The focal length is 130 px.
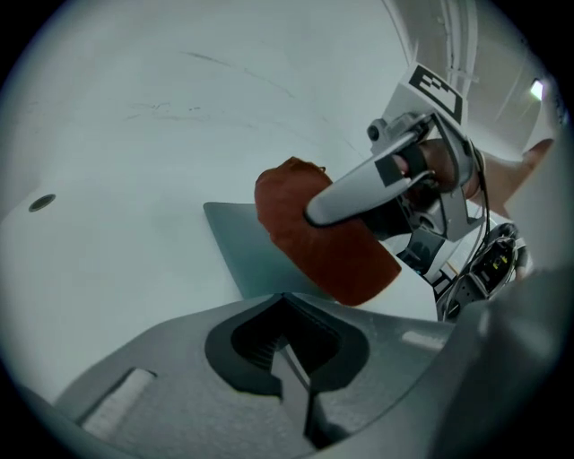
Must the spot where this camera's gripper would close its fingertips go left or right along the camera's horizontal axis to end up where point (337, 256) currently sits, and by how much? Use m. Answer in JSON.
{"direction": "right", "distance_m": 0.033}

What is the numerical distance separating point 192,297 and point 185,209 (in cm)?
15.0

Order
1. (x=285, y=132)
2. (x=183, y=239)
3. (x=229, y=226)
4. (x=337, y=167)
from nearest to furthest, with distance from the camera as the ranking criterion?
(x=183, y=239), (x=229, y=226), (x=285, y=132), (x=337, y=167)

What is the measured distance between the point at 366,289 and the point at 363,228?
0.169ft

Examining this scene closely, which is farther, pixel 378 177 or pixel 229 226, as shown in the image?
pixel 229 226

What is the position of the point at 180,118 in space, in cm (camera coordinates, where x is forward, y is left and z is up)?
(21.2, 24.2, 25.1)

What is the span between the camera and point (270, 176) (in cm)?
11.8

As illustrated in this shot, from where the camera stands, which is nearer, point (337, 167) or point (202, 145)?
point (202, 145)

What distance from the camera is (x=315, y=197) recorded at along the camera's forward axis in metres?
0.10

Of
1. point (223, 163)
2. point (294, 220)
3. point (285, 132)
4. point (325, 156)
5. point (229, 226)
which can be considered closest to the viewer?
point (294, 220)

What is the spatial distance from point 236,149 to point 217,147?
5.3 centimetres

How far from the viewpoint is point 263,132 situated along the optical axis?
1.156 feet

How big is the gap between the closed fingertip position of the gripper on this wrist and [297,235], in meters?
0.05

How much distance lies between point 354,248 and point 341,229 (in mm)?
19

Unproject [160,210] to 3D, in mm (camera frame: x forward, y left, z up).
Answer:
(163, 192, 27)

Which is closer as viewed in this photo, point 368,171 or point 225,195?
point 368,171

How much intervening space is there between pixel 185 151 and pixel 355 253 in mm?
401

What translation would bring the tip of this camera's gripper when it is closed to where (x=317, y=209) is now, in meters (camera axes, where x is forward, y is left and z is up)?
(-0.008, -0.016, 0.068)

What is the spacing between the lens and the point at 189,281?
10.8cm

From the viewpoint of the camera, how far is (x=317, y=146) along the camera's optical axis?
0.50 m

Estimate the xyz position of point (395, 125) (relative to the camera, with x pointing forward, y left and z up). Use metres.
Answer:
(0.083, -0.097, 0.091)

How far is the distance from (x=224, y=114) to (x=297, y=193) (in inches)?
13.49

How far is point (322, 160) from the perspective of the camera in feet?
1.85

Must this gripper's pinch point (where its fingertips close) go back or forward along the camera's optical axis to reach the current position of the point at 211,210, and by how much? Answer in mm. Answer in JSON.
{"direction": "forward", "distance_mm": 81}

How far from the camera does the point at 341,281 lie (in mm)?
104

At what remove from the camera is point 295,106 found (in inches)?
13.83

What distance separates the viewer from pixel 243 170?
0.39 m
